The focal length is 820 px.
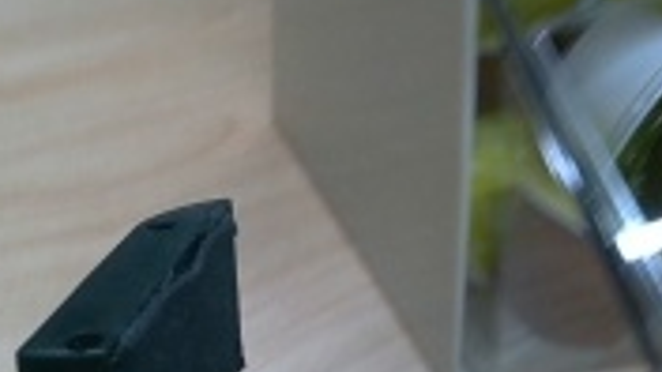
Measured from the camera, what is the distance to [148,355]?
0.245ft

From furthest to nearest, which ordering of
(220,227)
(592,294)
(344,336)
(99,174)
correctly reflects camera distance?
(99,174), (344,336), (592,294), (220,227)

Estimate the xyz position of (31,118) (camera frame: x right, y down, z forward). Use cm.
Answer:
(-10.2, -2.3, 29.3)

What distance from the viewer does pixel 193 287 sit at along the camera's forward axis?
86mm

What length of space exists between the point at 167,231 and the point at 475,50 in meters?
0.091

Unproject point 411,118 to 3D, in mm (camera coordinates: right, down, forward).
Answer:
(20, -16, 196)

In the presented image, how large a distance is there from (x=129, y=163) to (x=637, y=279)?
18.5 cm

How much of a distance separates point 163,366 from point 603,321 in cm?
12.8

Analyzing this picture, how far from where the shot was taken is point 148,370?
7.5 cm

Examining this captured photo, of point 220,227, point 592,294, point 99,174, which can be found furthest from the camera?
point 99,174

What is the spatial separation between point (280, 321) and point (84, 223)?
0.232 ft

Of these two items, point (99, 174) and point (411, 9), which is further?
point (99, 174)

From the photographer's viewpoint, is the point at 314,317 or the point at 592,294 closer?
the point at 592,294

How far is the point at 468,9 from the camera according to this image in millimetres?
160

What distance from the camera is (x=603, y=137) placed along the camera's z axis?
0.189 m

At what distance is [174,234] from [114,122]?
0.212 meters

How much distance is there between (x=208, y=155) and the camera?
0.941 feet

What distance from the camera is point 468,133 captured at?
17.6 cm

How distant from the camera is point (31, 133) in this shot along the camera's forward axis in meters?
0.288

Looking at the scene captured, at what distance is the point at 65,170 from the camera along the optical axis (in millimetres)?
278

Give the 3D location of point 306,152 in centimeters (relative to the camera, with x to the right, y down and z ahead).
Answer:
(-0.7, -1.1, 27.6)
